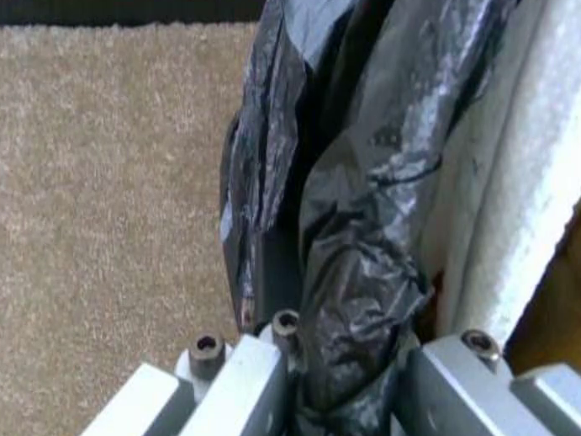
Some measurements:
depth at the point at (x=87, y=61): 34.7 cm.
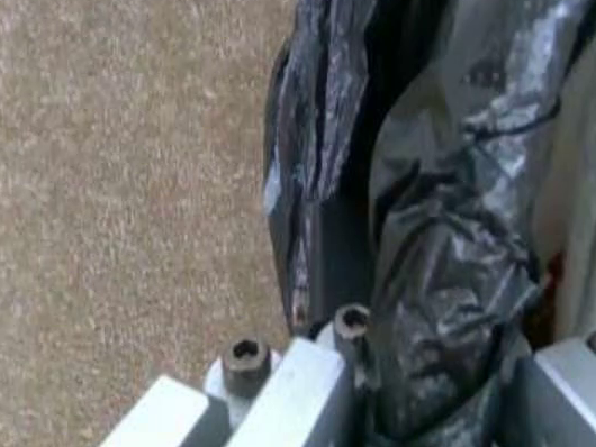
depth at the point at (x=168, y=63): 34.3 cm.
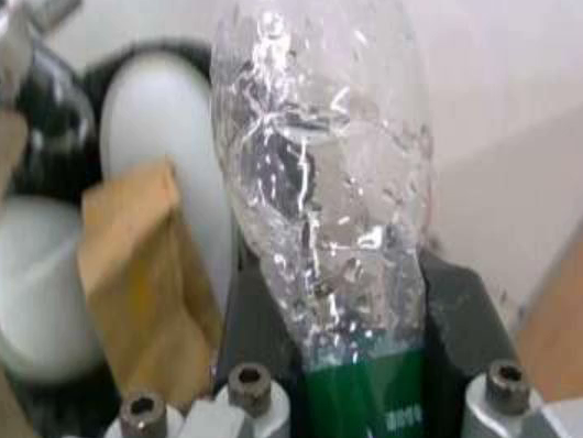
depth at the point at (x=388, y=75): 11.5 cm.
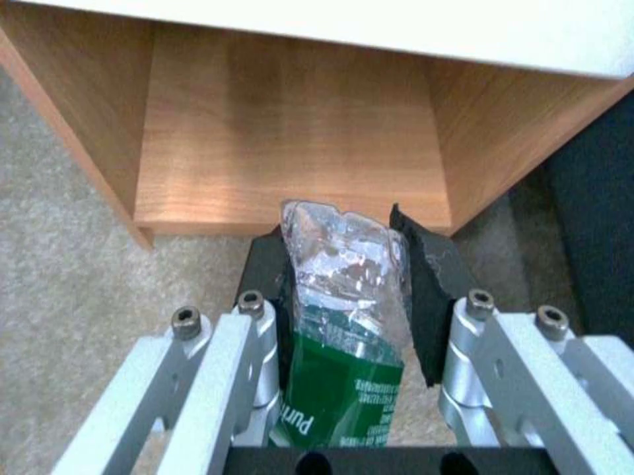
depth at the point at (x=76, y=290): 38.5 cm.
